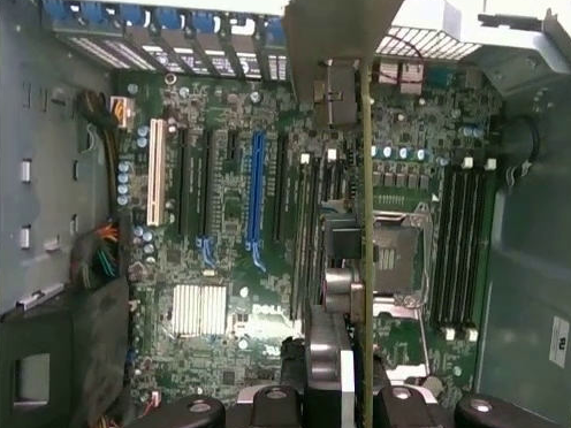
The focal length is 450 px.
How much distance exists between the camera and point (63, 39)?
0.934 ft

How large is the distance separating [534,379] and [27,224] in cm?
34.1

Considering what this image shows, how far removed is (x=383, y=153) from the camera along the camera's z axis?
37.6cm

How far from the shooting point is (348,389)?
10.9 centimetres

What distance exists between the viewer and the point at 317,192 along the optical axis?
38.2 cm

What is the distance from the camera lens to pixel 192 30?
0.265m

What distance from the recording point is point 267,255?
388 mm

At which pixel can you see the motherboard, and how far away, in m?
(217, 281), 0.389 m

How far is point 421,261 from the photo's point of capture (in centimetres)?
38.9

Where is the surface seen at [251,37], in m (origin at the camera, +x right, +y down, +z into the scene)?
(-0.020, -0.104, 0.268)

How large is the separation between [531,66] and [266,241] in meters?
0.233

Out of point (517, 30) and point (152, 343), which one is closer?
point (517, 30)

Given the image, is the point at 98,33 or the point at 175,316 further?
the point at 175,316

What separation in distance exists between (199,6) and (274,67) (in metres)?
0.103

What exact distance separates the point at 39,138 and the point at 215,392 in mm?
253

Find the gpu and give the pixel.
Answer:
(345, 29)

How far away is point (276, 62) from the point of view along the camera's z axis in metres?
0.310

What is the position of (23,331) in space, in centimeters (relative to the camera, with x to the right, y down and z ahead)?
(-14.5, 6.5, 25.5)

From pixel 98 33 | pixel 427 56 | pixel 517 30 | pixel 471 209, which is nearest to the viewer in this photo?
pixel 517 30
